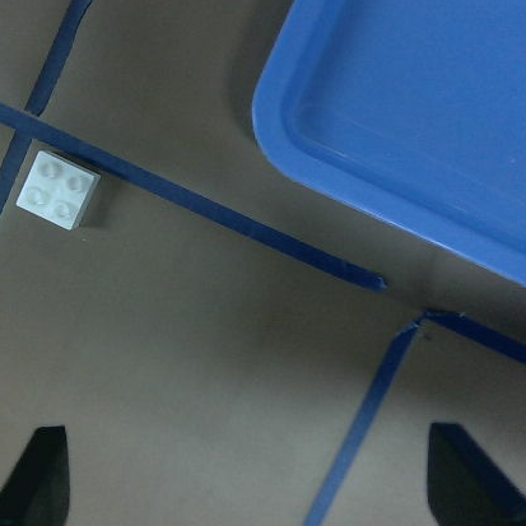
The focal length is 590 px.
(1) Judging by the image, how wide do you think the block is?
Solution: 3.5 cm
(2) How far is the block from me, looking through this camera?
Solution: 30.6 cm
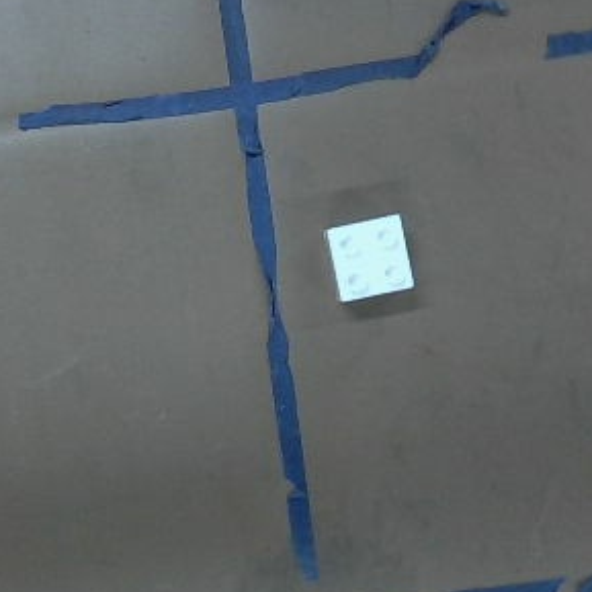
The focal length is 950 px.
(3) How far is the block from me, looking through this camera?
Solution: 40.8 cm
